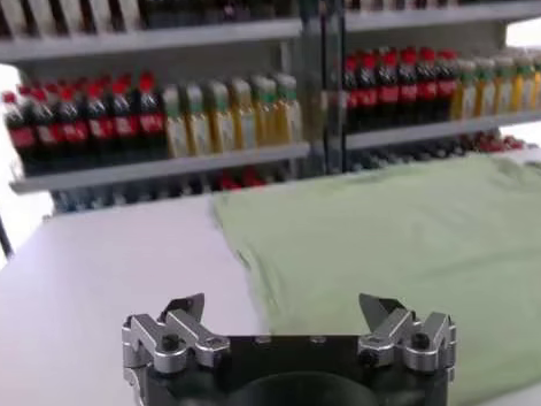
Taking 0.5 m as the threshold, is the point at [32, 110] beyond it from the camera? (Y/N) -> Y.
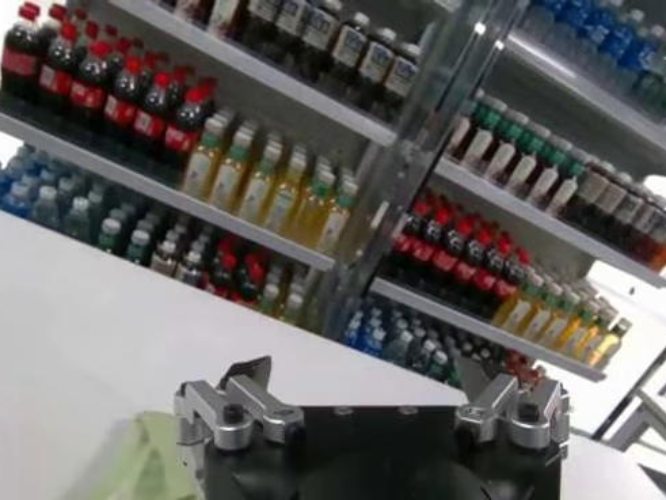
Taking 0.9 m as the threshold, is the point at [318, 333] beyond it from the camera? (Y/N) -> Y.
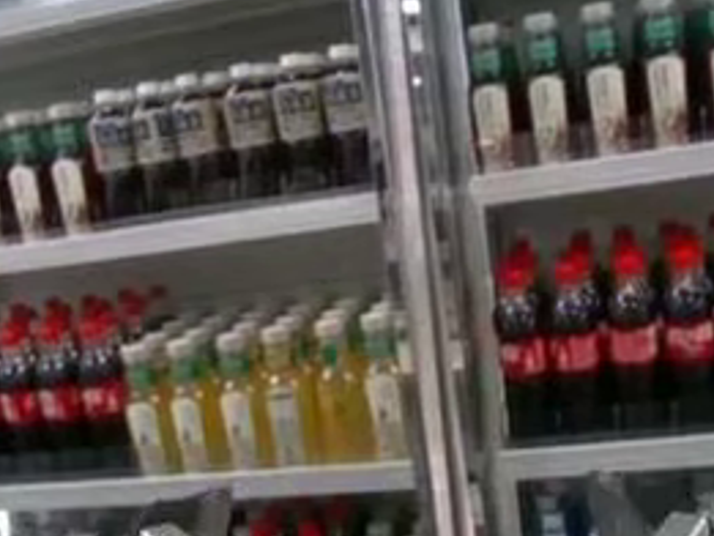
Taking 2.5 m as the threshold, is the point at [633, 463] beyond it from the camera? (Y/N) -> N.
